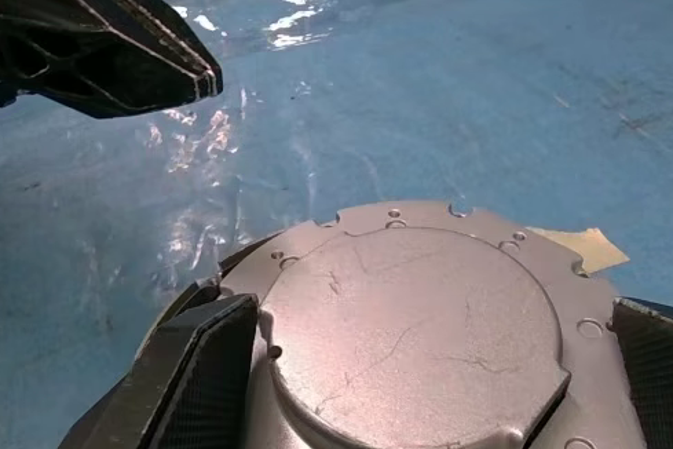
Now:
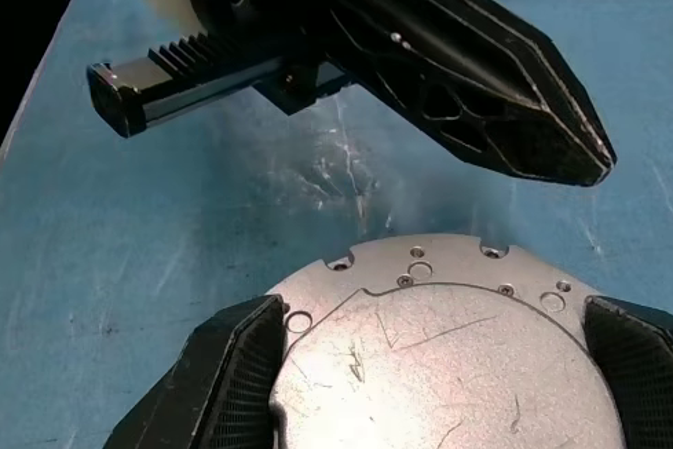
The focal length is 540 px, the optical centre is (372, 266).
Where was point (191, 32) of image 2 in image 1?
out of view
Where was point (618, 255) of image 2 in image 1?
hidden
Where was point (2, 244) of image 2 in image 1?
out of view
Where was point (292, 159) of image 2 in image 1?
[34, 234]
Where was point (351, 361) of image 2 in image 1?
moved
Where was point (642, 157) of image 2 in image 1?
[358, 157]
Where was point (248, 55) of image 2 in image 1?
out of view
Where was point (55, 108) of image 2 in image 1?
out of view
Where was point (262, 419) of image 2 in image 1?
on the gripper
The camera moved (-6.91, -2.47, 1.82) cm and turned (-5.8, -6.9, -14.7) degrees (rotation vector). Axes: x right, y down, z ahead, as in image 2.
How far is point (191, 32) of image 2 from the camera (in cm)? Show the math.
Same point in image 1: out of view, so can't triangulate
Estimated depth: about 13.2 cm
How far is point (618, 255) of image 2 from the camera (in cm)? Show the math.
Same point in image 1: hidden, so can't triangulate
Estimated depth: about 17.8 cm
